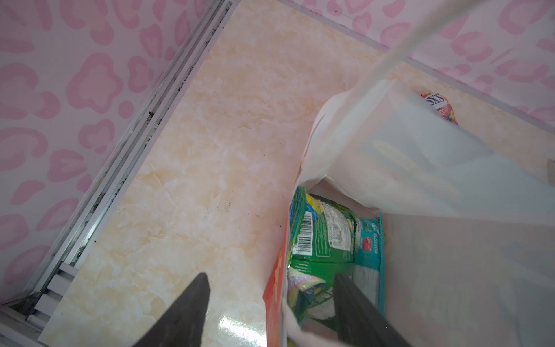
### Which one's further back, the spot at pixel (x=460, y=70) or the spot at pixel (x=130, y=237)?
spot at pixel (x=460, y=70)

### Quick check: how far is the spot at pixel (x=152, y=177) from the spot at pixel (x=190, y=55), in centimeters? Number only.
25.7

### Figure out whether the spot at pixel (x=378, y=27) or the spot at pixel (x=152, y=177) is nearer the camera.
spot at pixel (x=152, y=177)

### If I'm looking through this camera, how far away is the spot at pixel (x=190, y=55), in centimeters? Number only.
41.8

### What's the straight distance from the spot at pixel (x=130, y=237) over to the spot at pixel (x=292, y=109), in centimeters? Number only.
35.8

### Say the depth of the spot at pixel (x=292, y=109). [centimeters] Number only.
38.8

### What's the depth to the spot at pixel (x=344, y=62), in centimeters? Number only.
42.0

